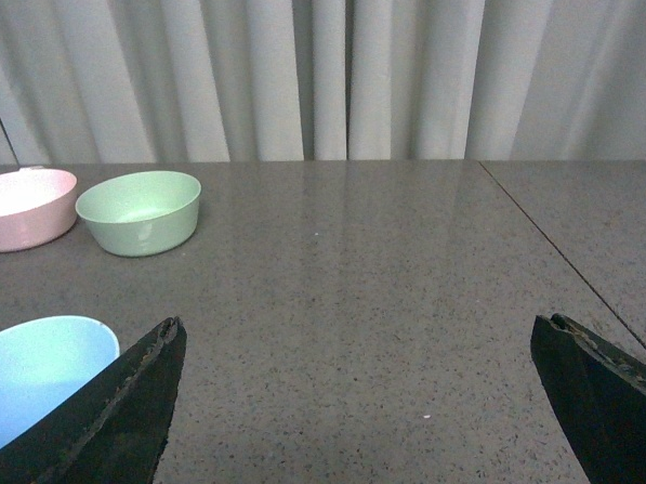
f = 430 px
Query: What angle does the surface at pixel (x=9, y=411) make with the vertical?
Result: 12°
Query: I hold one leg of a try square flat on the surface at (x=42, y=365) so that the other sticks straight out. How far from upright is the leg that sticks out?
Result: 80°
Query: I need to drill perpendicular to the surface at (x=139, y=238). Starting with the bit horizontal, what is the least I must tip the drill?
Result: 14°
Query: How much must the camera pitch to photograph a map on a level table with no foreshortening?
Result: 58°
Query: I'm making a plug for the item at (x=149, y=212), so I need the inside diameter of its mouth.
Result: 11.5 cm
